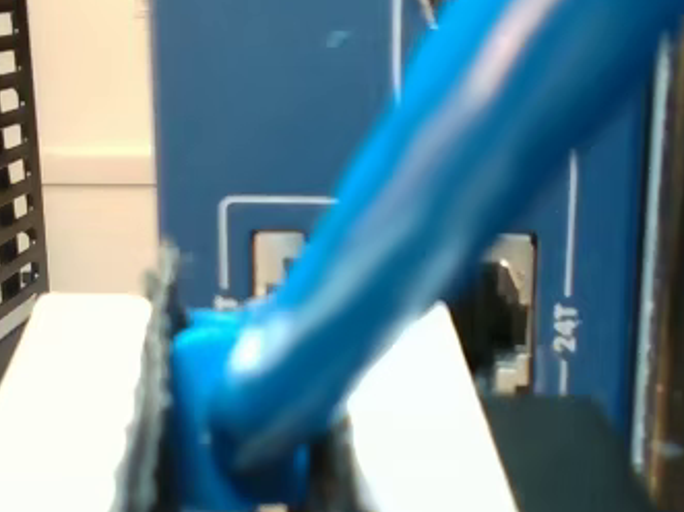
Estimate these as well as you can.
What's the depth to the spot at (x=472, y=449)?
0.087 m

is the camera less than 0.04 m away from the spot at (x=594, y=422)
no

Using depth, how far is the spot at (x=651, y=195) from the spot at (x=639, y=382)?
0.017 m

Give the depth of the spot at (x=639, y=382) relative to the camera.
0.116 m

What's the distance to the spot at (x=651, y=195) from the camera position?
0.112 m

